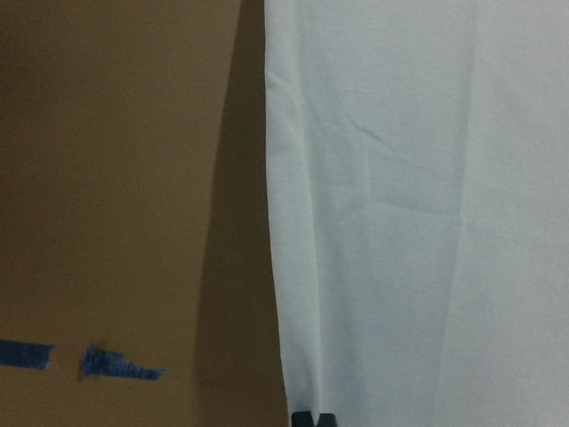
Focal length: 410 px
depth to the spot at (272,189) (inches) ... 7.7
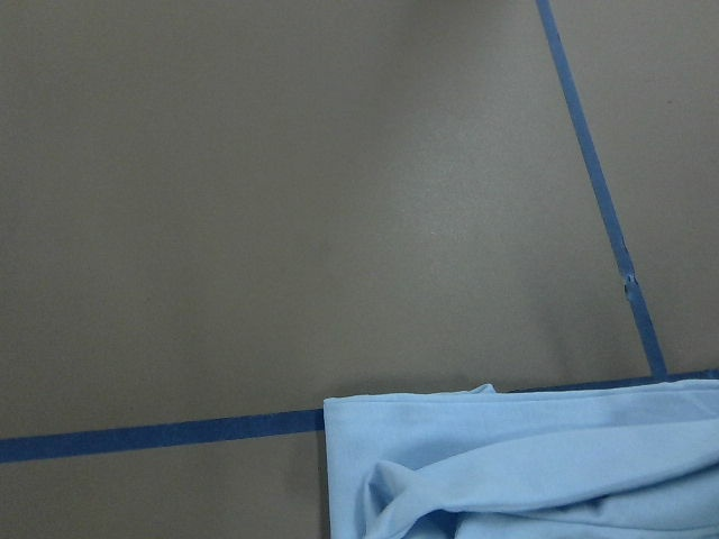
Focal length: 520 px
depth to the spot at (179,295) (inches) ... 10.2
